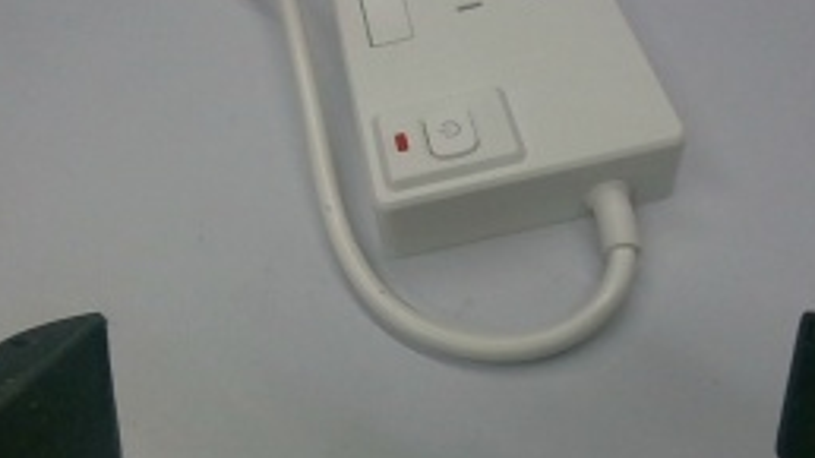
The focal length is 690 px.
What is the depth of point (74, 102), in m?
0.26
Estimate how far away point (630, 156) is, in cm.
18.1
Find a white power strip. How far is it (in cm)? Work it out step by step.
Location: (513, 112)
Endpoints: (350, 87), (629, 30)
Apparent span = √((629 − 350)² + (87 − 30)²) = 285 px
Actual span ≈ 8.4 cm
Depth = focal length × actual span ÷ apparent span = 690 × 8.4 ÷ 285 = 20.3 cm
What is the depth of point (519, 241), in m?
0.20
